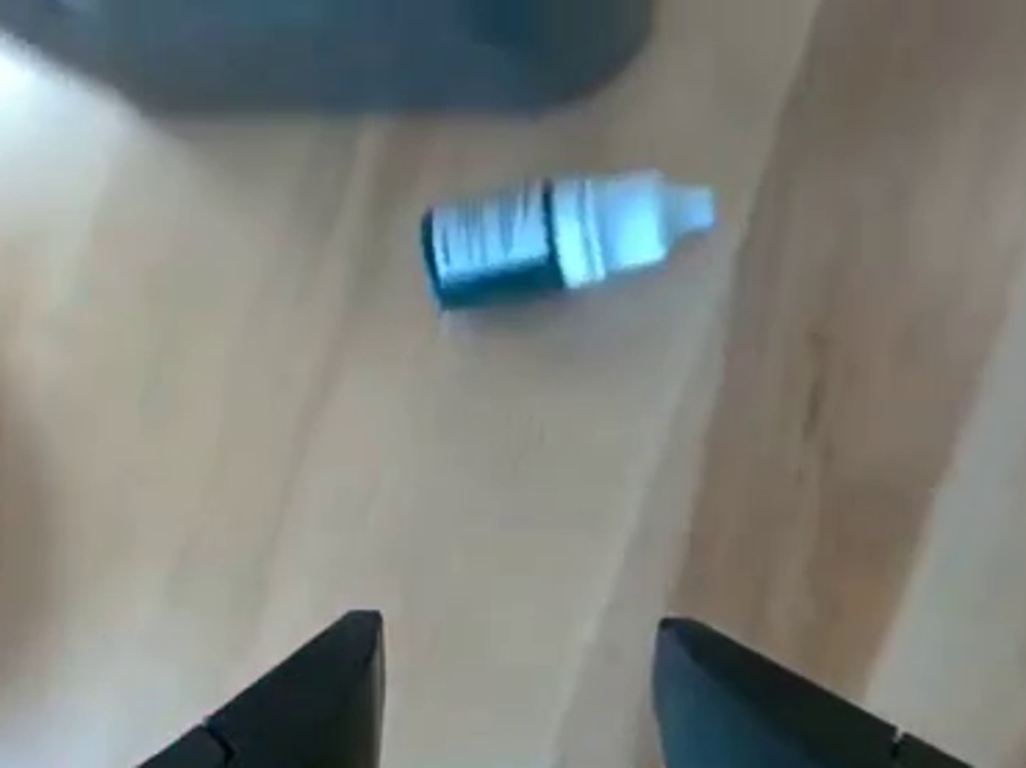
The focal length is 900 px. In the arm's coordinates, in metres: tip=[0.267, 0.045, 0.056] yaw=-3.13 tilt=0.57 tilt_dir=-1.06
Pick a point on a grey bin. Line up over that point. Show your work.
Grey bin: pixel (203, 56)
Going straight down, the gripper lands at: (603, 654)
Error right in the picture ≈ -0.060 m
Error up in the picture ≈ 0.104 m
Picture right, in the arm's axes = (cos(yaw), sin(yaw)) = (cos(-3.13), sin(-3.13)) = (-1.000, -0.012)
Picture up, in the arm's axes = (-sin(yaw), cos(yaw)) = (0.012, -1.000)
Move = error right * picture right + error up * picture up = -0.060 * (-1.000, -0.012) + 0.104 * (0.012, -1.000) = (0.061, -0.103) m
New position = tip + move = (0.267, 0.045) + (0.061, -0.103) = (0.328, -0.058) m
Distance to move = sqrt(0.061^2 + (-0.103)^2) = 0.120 m
Lined up before the move (within 0.02 m)? 0.120 >= 0.02, so no
